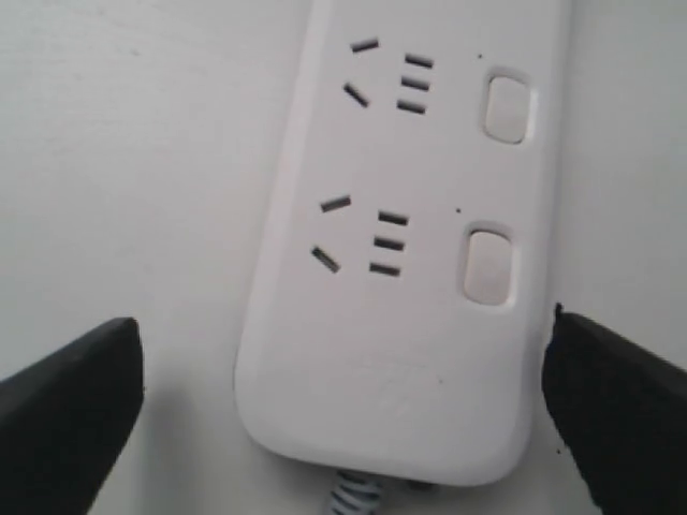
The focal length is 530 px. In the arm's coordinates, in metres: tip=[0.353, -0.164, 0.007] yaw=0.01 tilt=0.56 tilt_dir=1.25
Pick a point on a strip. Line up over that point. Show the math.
Strip: at (408, 278)
Where the gripper would land: (348, 374)
Gap right in the picture ≈ 0.014 m
Gap up in the picture ≈ 0.022 m
Picture right, in the arm's axes = (cos(yaw), sin(yaw)) = (cos(0.01), sin(0.01)) = (1.000, 0.010)
Picture up, in the arm's axes = (-sin(yaw), cos(yaw)) = (-0.010, 1.000)
Move = gap right × picture right + gap up × picture up = 0.014 × (1.000, 0.010) + 0.022 × (-0.010, 1.000) = (0.014, 0.022) m
New position = tip + move = (0.353, -0.164) + (0.014, 0.022) = (0.367, -0.142) m
Length of the move = √(0.014² + 0.022²) = 0.026 m
Lined up before the move (within 0.02 m)? 0.026 ≥ 0.02, so no
